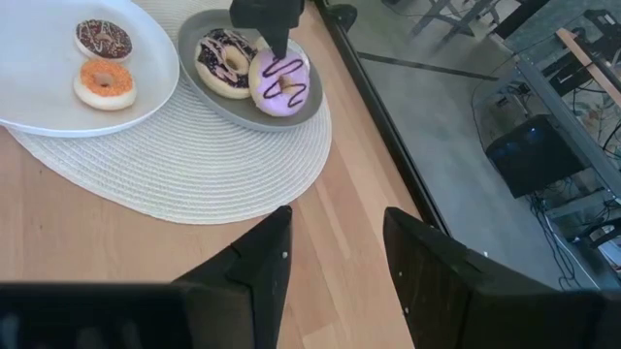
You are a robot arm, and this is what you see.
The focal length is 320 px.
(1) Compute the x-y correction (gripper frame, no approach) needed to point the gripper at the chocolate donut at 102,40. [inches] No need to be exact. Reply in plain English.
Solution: Needs 8 inches to the left and 3 inches up to point at the chocolate donut at 102,40.
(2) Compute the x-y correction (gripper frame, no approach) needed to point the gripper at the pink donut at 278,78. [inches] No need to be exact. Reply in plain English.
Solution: Needs 2 inches to the left and 1 inch up to point at the pink donut at 278,78.
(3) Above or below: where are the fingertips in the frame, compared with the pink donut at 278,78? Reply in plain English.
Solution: In the frame, the fingertips are below the pink donut at 278,78.
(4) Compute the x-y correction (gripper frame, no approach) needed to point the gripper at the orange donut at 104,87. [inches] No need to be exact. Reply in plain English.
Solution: Needs 8 inches to the left and 1 inch up to point at the orange donut at 104,87.
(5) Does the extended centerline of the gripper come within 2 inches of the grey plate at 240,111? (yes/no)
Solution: no
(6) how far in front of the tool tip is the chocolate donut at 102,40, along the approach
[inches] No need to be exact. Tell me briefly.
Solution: 9 inches ahead.
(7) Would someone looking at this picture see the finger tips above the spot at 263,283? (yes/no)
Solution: Yes.
